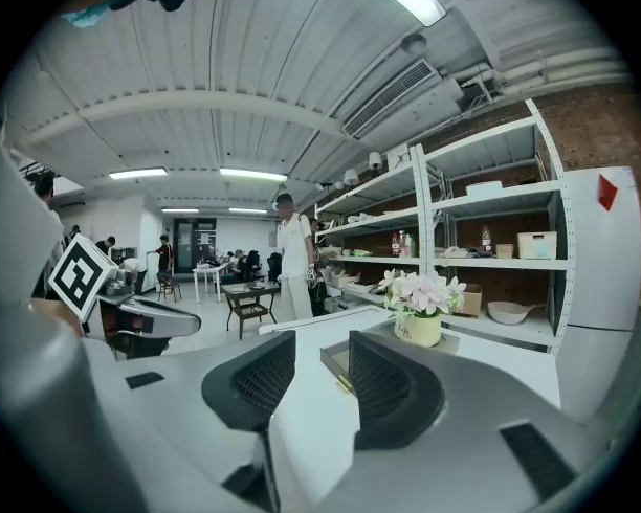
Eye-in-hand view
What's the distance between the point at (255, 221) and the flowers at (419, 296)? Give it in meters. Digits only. 6.11
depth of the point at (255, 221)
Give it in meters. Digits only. 5.62
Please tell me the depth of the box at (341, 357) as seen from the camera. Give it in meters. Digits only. 0.38
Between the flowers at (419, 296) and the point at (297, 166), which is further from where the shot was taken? point at (297, 166)
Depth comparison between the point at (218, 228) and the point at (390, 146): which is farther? point at (218, 228)
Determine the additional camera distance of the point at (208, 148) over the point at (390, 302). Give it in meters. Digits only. 1.69
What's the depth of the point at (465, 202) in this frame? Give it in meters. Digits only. 0.81
